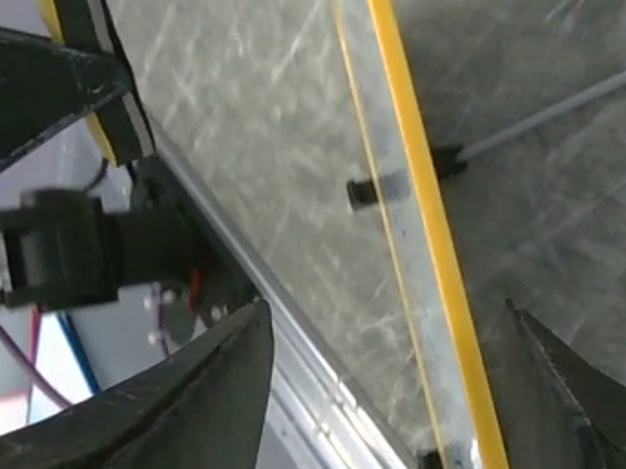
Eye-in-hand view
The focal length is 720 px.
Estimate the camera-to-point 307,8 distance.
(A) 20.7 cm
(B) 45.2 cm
B

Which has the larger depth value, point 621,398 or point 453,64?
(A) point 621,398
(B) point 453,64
B

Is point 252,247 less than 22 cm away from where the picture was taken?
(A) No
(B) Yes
A

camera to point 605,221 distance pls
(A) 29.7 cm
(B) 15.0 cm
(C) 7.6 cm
A

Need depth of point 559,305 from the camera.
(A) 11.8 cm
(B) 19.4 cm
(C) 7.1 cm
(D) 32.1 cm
D

